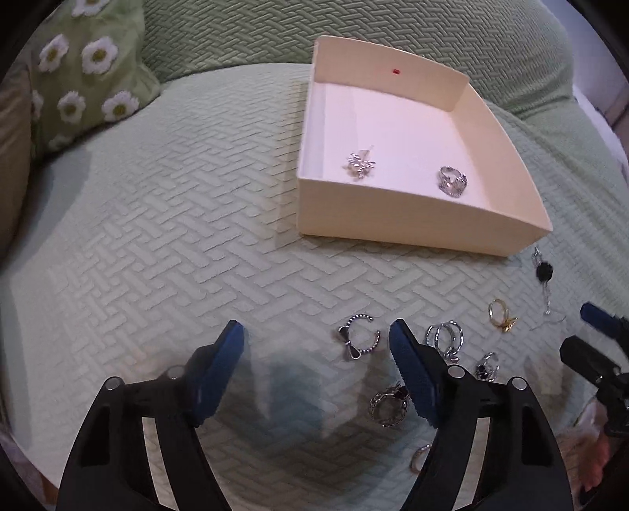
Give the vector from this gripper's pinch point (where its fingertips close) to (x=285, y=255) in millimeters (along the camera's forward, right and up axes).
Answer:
(3, -15, 38)

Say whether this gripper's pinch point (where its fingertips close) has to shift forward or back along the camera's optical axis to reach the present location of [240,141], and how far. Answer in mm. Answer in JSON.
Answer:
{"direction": "forward", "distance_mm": 33}

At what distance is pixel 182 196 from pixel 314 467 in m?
0.183

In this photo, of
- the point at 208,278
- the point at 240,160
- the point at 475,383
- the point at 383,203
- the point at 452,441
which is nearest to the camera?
the point at 452,441

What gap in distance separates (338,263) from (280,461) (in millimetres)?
115

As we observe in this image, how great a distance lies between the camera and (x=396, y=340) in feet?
0.341

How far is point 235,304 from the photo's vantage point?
0.121 meters

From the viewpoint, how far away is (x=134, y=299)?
0.375ft

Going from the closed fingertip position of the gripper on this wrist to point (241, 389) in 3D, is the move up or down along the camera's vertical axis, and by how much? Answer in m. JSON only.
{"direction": "down", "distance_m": 0.030}

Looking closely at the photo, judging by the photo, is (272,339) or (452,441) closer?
(452,441)

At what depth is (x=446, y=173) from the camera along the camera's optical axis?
164mm

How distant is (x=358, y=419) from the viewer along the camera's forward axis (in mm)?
105

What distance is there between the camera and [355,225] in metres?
0.123

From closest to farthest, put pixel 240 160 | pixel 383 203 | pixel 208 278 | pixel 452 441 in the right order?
pixel 452 441, pixel 383 203, pixel 208 278, pixel 240 160

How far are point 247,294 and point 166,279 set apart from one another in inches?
1.99

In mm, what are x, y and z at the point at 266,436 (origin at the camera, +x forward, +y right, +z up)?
(98, -24, -89)

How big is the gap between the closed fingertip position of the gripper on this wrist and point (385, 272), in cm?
5.0

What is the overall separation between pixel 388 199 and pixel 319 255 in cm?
5.2

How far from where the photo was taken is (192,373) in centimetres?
6.9

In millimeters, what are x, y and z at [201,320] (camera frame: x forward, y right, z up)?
(116, -59, -32)

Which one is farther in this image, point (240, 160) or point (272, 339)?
point (240, 160)

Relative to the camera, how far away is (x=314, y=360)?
0.376ft

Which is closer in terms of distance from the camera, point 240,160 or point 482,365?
point 482,365

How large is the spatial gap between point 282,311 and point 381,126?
17.4cm

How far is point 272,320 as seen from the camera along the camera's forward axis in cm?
12.0

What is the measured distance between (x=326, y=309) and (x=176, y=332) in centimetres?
8.3

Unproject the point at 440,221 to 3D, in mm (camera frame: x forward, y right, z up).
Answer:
(111, 65, 20)
